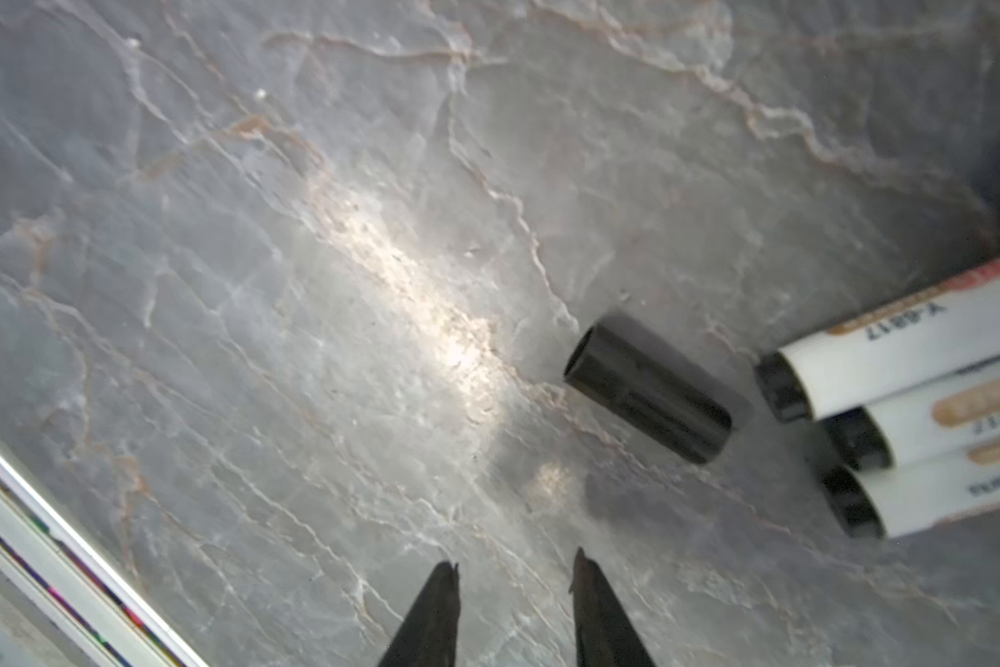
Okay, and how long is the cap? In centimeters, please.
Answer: 3.8 centimeters
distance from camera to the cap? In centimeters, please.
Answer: 9.0 centimeters
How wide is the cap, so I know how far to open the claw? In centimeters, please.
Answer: 1.4 centimeters
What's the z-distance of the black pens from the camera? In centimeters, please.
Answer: 7.3 centimeters
